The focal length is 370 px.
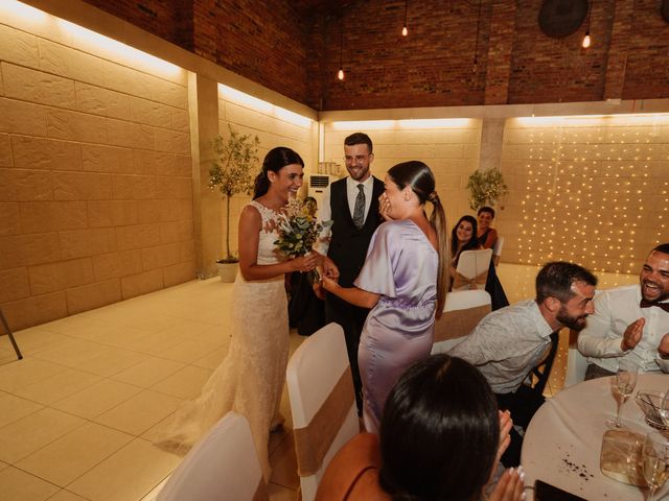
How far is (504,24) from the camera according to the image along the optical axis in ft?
24.7

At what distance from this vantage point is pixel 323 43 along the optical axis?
8.93 metres

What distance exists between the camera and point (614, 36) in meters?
7.05

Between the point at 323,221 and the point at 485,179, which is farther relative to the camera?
the point at 485,179

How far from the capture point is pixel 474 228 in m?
4.11

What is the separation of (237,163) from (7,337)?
3.52 metres

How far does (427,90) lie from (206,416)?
8212mm

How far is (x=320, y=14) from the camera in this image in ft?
28.7

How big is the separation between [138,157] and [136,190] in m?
0.44

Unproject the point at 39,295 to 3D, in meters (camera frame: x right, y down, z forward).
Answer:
(-3.10, 0.48, 3.91)

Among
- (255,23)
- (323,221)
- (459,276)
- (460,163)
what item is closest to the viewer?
(323,221)

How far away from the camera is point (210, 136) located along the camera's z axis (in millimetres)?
5852

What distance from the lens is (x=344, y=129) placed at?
30.1 ft

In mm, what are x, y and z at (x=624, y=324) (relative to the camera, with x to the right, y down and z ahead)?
(1619, 411, 2078)

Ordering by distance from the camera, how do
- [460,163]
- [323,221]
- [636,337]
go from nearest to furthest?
[636,337] → [323,221] → [460,163]

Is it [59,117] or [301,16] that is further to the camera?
[301,16]

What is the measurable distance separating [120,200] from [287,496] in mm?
4159

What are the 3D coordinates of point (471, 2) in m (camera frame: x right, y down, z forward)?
(2.86, -5.17, 7.76)

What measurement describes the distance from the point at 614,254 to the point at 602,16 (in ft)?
15.2

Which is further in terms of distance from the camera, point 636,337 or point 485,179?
point 485,179

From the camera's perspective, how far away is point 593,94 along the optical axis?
741 centimetres

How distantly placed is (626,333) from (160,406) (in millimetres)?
2836

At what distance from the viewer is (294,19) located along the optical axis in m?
8.34
